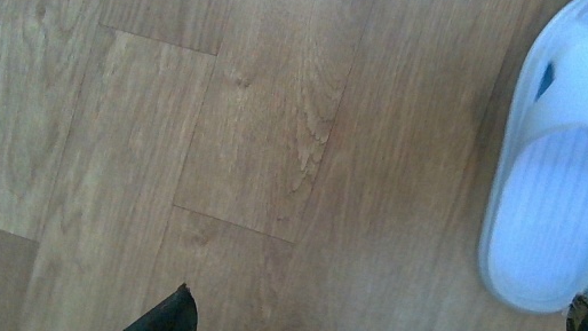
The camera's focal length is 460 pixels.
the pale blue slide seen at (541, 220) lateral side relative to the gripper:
right
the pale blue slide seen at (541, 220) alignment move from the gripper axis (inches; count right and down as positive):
5.3, 3.8
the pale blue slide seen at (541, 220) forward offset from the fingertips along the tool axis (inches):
7.7
